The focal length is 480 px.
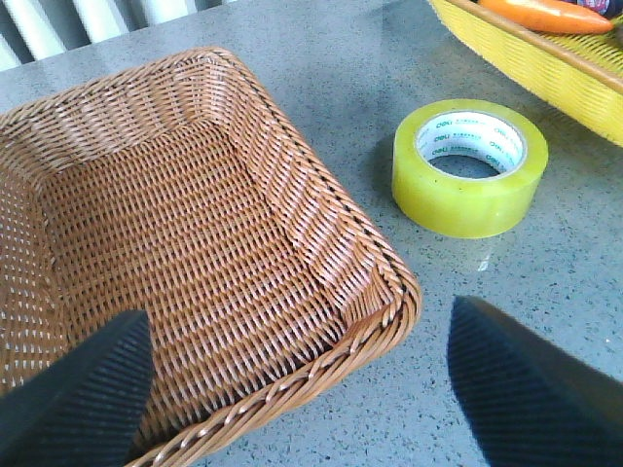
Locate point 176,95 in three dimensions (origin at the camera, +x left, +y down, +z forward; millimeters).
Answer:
(128, -110, 454)

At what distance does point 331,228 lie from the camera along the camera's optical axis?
1.056 feet

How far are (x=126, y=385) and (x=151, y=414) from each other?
0.220 meters

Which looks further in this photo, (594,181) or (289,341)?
(594,181)

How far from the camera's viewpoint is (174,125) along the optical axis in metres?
0.460

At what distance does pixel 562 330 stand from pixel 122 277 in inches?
11.98

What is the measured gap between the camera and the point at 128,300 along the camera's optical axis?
340mm

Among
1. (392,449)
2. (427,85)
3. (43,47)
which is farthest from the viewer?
(43,47)

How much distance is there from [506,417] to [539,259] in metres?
0.296

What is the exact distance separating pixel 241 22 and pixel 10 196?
360 millimetres

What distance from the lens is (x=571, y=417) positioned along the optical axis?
6.6 centimetres

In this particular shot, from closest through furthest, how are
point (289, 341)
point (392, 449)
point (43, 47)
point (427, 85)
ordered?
point (392, 449) < point (289, 341) < point (427, 85) < point (43, 47)

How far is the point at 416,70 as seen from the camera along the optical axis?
0.517 metres

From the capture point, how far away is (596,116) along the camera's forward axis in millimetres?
392

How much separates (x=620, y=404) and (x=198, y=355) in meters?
0.274

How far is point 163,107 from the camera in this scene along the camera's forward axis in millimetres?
452

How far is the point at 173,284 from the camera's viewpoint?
34.6 cm

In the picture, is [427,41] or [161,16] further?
[161,16]

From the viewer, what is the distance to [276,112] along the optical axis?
14.90 inches

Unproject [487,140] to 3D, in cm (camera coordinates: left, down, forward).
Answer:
(-14.6, -5.9, 39.9)

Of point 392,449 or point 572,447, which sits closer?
point 572,447

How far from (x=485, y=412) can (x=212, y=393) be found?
23.2 cm

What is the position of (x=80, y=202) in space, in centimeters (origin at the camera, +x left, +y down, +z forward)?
(19.5, -0.8, 40.5)
